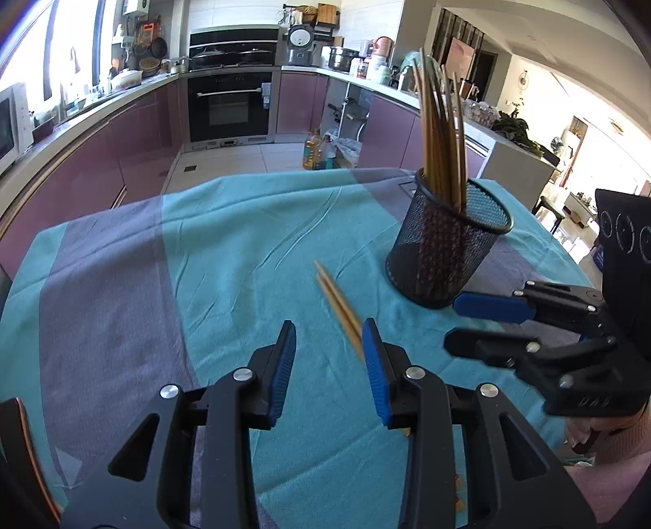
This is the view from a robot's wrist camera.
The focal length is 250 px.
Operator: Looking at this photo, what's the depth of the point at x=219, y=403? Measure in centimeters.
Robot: 6.1
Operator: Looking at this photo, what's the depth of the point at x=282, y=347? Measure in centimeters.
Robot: 9.6
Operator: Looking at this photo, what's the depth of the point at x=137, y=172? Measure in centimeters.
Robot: 88.3
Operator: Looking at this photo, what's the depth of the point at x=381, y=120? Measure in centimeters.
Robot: 114.2
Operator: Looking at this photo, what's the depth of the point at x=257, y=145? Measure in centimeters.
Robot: 207.2
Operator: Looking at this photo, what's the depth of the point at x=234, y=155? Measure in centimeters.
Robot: 188.9
